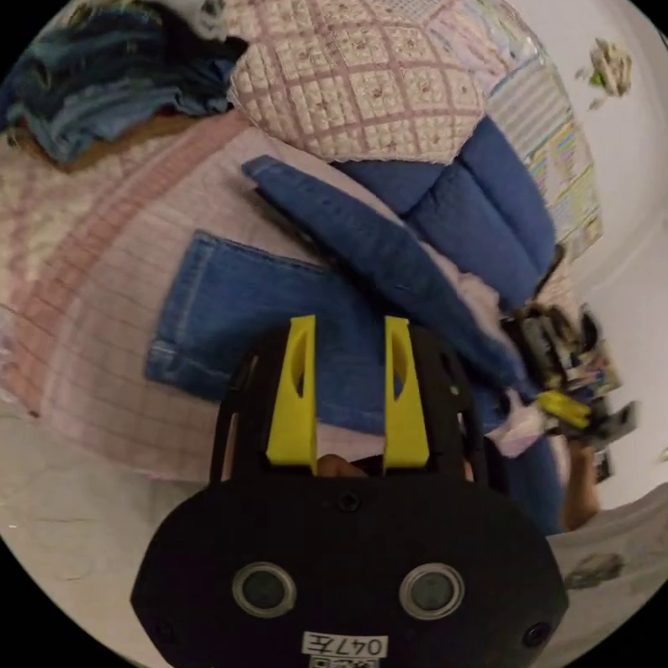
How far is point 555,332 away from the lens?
1478mm

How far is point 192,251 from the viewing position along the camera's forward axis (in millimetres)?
437

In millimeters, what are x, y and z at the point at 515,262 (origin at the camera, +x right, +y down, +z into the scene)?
(1838, -722, 1902)

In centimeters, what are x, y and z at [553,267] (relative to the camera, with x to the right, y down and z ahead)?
(289.0, -86.0, 221.0)

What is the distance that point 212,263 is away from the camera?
0.453 m

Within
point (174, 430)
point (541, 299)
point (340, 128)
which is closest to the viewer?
point (174, 430)

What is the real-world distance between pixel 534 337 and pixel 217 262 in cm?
240.9

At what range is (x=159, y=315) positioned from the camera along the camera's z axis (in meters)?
0.354

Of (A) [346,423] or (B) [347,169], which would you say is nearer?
(A) [346,423]

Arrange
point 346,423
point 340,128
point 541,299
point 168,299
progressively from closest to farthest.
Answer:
1. point 168,299
2. point 346,423
3. point 340,128
4. point 541,299

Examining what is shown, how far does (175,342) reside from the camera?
0.349 meters

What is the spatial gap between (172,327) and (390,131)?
143.8 cm

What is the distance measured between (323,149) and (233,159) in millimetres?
620

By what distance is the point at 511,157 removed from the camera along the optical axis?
1273 mm

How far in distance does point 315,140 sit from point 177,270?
1.136 m

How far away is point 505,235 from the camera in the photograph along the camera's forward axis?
5.590 feet

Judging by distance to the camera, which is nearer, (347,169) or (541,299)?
(347,169)

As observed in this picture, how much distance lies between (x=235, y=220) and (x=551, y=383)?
252.7 cm

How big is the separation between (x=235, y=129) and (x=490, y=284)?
2386mm

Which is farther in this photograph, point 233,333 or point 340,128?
point 340,128

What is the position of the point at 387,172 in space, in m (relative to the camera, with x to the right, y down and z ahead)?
(0.314, -0.990, 1.232)

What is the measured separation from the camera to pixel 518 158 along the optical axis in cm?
127.1

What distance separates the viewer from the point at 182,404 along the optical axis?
1.069 feet
